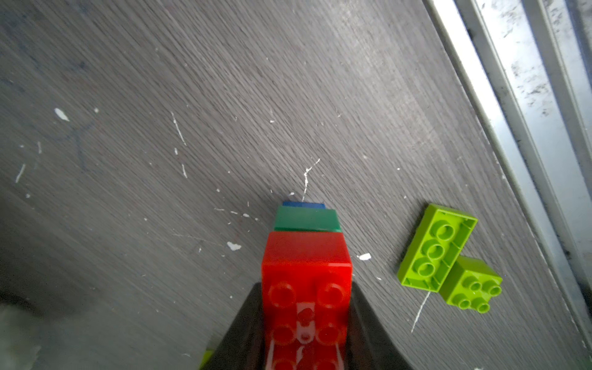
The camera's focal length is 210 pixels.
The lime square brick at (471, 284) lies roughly 5.5 inches from the fingertips.
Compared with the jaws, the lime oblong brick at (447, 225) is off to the right.
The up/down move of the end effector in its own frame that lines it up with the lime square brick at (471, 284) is 1.8 inches down.
